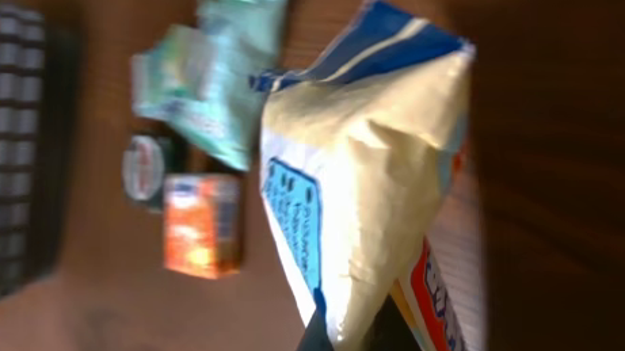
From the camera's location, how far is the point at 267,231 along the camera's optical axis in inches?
12.33

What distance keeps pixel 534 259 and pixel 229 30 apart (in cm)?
22.2

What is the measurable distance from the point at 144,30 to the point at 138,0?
3.5 cm

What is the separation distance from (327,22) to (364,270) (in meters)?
0.234

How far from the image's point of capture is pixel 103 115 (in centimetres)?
49.4

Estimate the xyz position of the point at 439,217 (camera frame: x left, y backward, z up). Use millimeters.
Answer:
(-66, -224, -22)

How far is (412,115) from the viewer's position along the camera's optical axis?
0.077m

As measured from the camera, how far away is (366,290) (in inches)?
2.86

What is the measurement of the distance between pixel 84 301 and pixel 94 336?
4.3cm

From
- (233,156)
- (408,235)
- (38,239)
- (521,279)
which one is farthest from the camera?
(38,239)

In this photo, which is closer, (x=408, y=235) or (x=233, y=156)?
(x=408, y=235)

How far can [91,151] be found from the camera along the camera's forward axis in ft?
1.690

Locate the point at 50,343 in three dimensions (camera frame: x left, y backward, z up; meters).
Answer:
(0.339, -0.598, -0.219)

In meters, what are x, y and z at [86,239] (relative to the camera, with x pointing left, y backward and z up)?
(0.259, -0.525, -0.073)

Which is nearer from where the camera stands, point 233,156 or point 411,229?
point 411,229

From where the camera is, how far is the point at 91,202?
51.4 centimetres

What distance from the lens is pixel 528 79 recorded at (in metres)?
0.195

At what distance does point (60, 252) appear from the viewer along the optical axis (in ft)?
1.888

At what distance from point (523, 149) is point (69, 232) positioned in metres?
0.538

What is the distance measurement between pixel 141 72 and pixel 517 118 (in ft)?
0.956

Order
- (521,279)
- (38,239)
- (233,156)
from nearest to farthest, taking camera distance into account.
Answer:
(521,279) < (233,156) < (38,239)

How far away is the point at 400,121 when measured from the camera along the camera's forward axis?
0.077 metres

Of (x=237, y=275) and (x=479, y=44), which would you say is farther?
(x=237, y=275)
